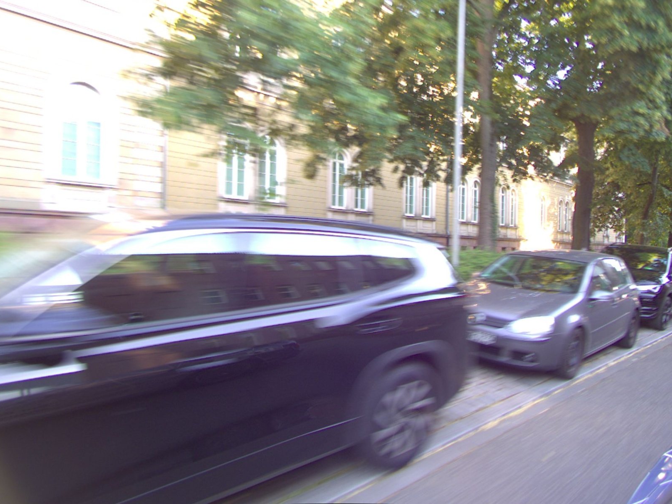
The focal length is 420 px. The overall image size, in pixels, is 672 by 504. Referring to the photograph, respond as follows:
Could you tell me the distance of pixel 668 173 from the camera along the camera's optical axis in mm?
24653

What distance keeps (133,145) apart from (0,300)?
52.2 ft

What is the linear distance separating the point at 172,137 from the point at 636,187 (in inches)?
1151

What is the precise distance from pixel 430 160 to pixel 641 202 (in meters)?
16.9

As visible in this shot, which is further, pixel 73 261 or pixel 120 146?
pixel 120 146

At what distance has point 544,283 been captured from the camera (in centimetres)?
565

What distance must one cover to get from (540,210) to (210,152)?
39.6 metres

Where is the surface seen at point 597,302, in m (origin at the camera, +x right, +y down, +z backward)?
(3.32, 0.62, -5.24)

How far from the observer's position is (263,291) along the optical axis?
12.7ft

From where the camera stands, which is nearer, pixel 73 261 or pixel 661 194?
pixel 73 261

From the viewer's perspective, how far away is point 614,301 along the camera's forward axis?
5.66 m

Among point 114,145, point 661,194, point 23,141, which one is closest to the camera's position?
point 23,141

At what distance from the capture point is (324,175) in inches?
881

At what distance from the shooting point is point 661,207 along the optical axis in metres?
24.0

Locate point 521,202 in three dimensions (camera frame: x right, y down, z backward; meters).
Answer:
(16.81, -4.32, -37.41)

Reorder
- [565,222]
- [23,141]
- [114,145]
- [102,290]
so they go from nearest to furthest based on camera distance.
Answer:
[102,290] → [23,141] → [114,145] → [565,222]

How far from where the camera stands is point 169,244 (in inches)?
81.7

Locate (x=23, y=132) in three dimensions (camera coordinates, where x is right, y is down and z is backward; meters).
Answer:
(-10.06, -3.69, -13.53)

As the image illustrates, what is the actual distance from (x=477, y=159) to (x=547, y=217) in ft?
106

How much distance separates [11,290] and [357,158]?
1113 cm

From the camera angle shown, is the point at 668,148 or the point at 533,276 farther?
the point at 668,148

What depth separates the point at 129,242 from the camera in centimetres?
194

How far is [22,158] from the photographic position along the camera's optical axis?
13.6 metres
